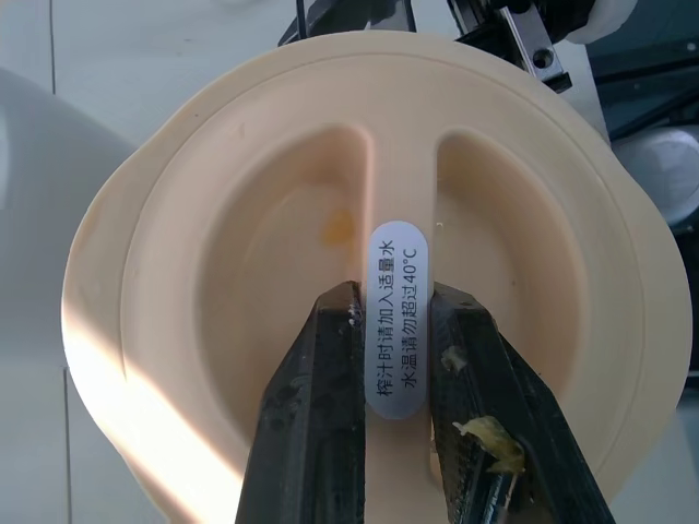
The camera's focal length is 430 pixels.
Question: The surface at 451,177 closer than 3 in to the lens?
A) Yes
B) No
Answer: B) No

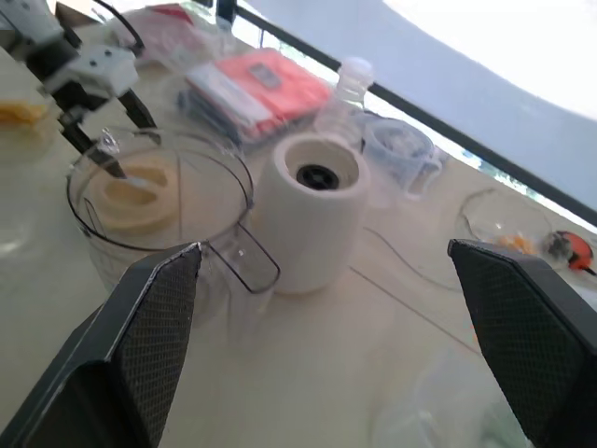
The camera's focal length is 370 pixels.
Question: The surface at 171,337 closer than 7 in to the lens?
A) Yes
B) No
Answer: A) Yes

